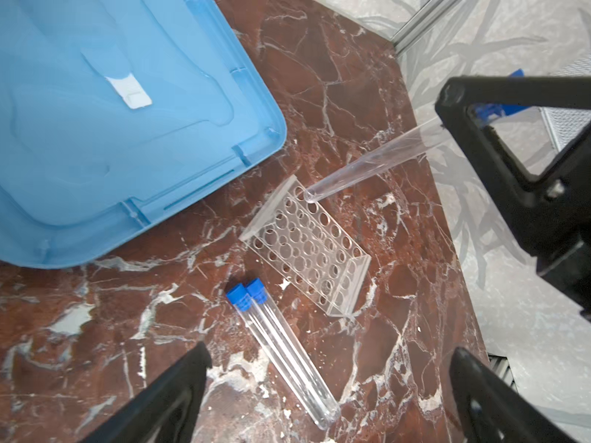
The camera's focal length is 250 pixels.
The side offset from the fingertips to the blue cap at pixel 238,297 works out to seventy-six millimetres to the left.
From where the picture was taken, the blue cap at pixel 238,297 is about two hundred nineteen millimetres away.
